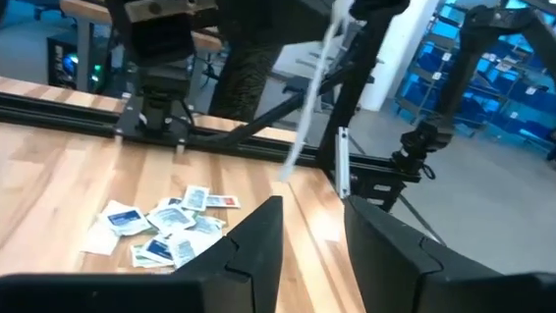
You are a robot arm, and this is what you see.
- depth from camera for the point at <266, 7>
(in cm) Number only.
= 16.3
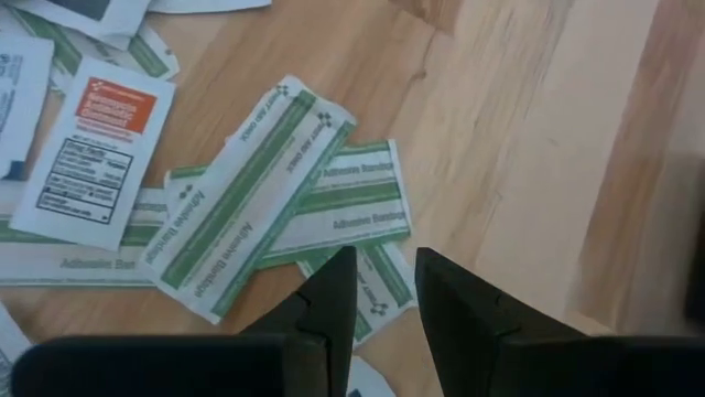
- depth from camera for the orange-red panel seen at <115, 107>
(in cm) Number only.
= 12.4
